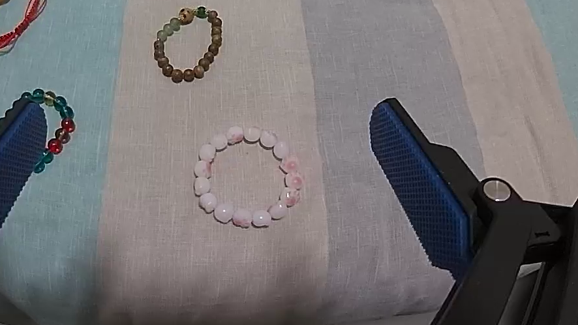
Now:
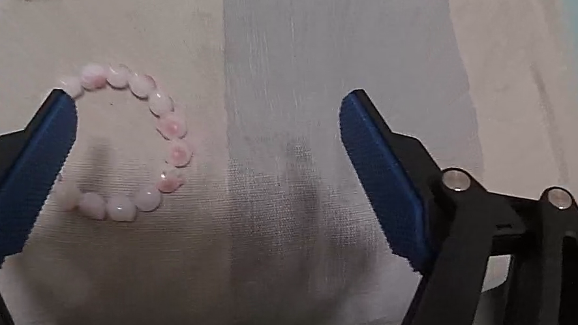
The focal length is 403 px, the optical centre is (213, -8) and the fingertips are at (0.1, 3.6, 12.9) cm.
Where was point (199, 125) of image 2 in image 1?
[305, 164]
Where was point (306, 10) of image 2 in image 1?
[366, 87]
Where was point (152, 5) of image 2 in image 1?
[268, 86]
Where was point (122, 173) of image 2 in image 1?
[259, 196]
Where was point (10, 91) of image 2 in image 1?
[172, 147]
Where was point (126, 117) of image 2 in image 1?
[257, 160]
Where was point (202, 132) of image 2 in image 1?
[308, 168]
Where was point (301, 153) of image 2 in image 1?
[368, 180]
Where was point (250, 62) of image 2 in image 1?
[333, 123]
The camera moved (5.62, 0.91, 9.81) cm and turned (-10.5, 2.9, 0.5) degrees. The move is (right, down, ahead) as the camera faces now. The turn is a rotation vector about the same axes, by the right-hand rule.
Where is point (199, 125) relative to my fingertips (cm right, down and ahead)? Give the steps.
In image 1: (305, 164)
Lens distortion: too large to triangulate
Depth ≈ 17.3 cm
Right of the camera ≈ -0.6 cm
Down from the camera ≈ 6.0 cm
Offset = (right, down, depth) − fingertips = (-0.6, 6.0, 17.3) − (0.1, 3.6, 12.9) = (-0.7, 2.4, 4.4) cm
Is that point where the fingertips would close? no
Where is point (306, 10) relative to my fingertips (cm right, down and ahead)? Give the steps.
In image 1: (366, 87)
Lens distortion: too large to triangulate
Depth ≈ 21.0 cm
Right of the camera ≈ 5.0 cm
Down from the camera ≈ 1.0 cm
Offset = (right, down, depth) − fingertips = (5.0, 1.0, 21.0) − (0.1, 3.6, 12.9) = (4.9, -2.6, 8.1) cm
Is that point where the fingertips would close? no
